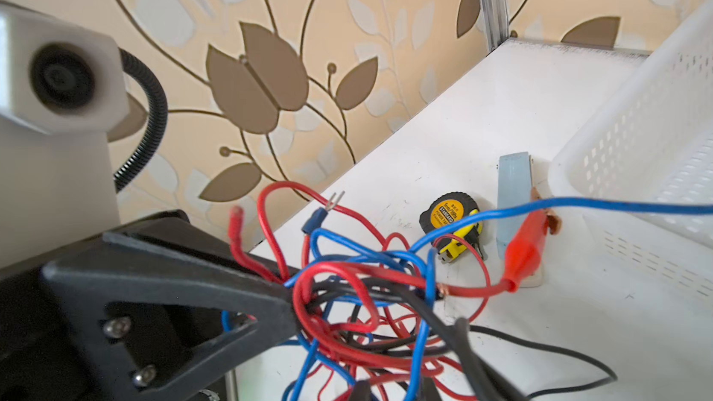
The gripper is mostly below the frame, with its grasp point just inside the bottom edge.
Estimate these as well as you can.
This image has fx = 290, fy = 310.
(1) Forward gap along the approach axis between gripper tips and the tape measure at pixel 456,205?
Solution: 25.7 cm.
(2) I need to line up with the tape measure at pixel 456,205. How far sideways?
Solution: Right 7.8 cm.
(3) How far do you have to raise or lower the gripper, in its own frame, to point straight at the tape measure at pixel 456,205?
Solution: Down 4.1 cm.
